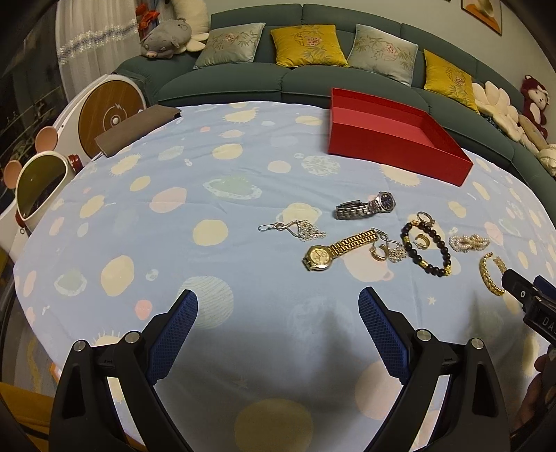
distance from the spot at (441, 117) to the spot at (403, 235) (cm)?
about 97.0 cm
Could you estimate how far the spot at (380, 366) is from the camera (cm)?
about 12.0 cm
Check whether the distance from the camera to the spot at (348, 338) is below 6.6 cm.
no
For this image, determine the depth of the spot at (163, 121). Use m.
about 0.388 m
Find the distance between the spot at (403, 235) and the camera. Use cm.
about 19.2 cm
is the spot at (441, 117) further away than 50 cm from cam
yes
